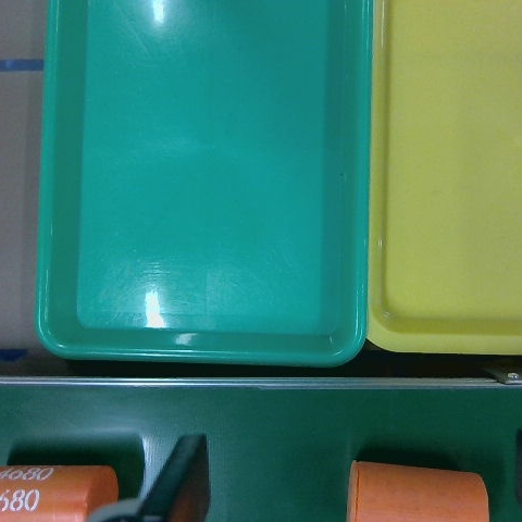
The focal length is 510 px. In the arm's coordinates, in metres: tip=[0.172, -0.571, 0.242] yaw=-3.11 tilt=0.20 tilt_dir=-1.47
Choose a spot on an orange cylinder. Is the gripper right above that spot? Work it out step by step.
Orange cylinder: at (387, 494)
Where the gripper would land: (343, 366)
Error right in the image ≈ 0.024 m
Error up in the image ≈ -0.070 m
Image right, in the arm's axes = (cos(yaw), sin(yaw)) = (cos(-3.11), sin(-3.11)) = (-1.000, -0.032)
Image up, in the arm's axes = (-sin(yaw), cos(yaw)) = (0.032, -1.000)
Move = error right * image right + error up * image up = 0.024 * (-1.000, -0.032) + (-0.070) * (0.032, -1.000) = (-0.026, 0.069) m
Target = tip + move = (0.172, -0.571) + (-0.026, 0.069) = (0.146, -0.502) m
Length of the move = sqrt((-0.026)^2 + 0.069^2) = 0.074 m
Lined up (within 0.02 m)? 0.074 >= 0.02, so no
